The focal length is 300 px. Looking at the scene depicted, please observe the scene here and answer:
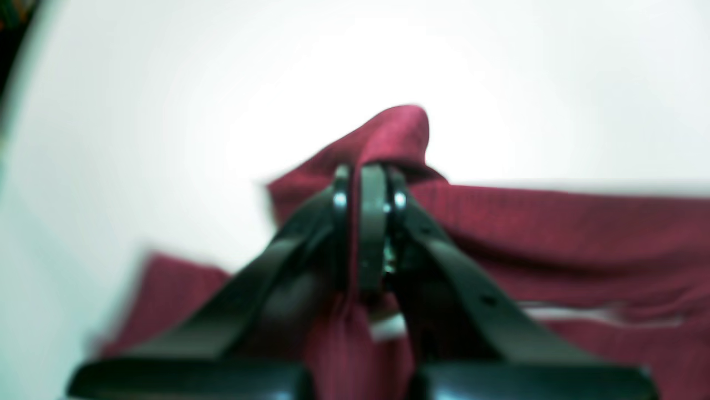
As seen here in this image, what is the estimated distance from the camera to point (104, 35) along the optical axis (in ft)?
0.75

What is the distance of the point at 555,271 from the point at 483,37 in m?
0.17

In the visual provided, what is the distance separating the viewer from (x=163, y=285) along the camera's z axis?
0.584 ft

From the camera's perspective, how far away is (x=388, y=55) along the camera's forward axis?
22.1cm

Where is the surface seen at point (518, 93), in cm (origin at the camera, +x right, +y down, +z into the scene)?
(11.0, -7.7, 21.0)

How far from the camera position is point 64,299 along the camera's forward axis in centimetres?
18.2

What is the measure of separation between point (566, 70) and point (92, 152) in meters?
0.34

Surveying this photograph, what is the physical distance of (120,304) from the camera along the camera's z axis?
0.590ft

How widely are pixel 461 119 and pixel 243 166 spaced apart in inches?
5.93

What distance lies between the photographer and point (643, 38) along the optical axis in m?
0.22

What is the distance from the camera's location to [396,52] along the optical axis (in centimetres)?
22.1

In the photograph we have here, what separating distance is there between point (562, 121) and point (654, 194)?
0.233 ft

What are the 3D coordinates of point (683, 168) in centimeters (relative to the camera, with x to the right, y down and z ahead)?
(20.9, -2.3, 19.2)

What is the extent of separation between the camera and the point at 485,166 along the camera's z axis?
0.20 metres

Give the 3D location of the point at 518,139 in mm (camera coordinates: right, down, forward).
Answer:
(105, -42, 201)

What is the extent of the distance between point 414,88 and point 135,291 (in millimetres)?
223

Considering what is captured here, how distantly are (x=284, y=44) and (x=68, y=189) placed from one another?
17.9 centimetres

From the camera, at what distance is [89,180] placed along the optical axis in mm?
201
